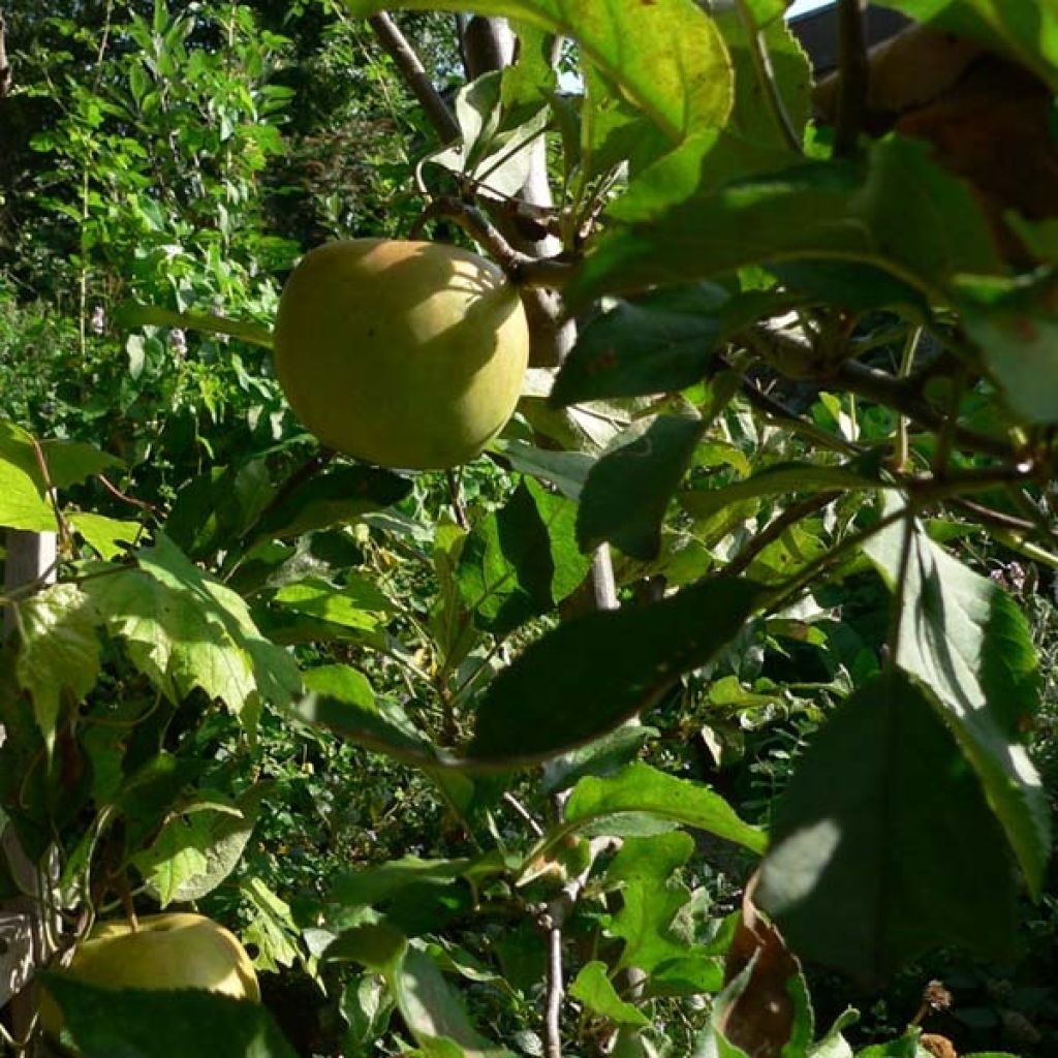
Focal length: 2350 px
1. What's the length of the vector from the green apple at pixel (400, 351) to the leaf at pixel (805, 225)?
About 24.7 centimetres.
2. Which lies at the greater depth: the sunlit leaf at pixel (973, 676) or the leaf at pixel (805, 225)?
The sunlit leaf.
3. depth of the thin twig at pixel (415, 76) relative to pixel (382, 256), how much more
About 11.2 centimetres.
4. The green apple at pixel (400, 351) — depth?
About 67.9 centimetres.
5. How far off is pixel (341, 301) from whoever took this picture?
About 68.1 centimetres.
